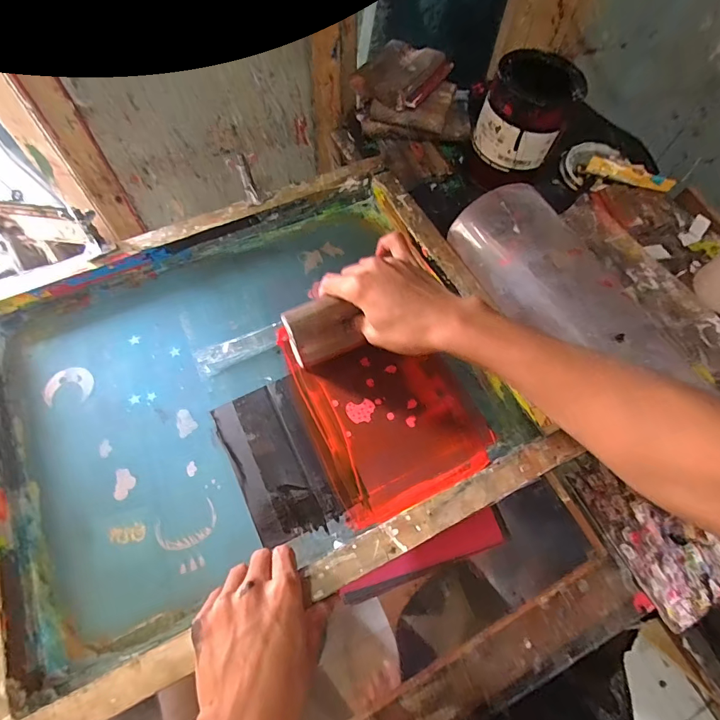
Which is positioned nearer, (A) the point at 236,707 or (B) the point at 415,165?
(A) the point at 236,707

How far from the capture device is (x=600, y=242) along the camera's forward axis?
56.5cm

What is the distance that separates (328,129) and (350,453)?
50.9cm

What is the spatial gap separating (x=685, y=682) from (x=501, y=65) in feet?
3.807

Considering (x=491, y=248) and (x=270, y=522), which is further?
(x=491, y=248)

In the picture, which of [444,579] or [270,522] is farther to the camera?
[444,579]

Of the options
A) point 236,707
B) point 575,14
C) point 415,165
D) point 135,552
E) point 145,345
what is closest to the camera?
point 236,707

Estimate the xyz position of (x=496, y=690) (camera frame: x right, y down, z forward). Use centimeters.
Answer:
(11.5, 27.8, 35.6)

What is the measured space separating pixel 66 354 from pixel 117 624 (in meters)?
0.291

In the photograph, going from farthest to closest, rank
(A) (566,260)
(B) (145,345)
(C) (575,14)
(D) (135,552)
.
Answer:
(C) (575,14) > (B) (145,345) > (A) (566,260) > (D) (135,552)

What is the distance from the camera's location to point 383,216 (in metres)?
0.580

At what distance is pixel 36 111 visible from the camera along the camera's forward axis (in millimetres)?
468

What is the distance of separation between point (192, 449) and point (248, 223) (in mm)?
287

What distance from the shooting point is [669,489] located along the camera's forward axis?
0.279 metres

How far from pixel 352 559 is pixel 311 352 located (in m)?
0.195

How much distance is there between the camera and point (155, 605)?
0.367 m

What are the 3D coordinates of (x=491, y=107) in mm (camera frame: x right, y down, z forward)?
(165, -315, 530)

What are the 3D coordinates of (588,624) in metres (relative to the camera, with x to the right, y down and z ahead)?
(0.205, 0.238, 0.380)

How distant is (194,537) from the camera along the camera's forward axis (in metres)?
0.394

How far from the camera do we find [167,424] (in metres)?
0.443

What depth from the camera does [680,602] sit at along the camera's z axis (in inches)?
14.91

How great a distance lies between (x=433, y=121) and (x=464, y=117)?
0.306 feet

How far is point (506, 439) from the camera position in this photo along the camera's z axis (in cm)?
44.3
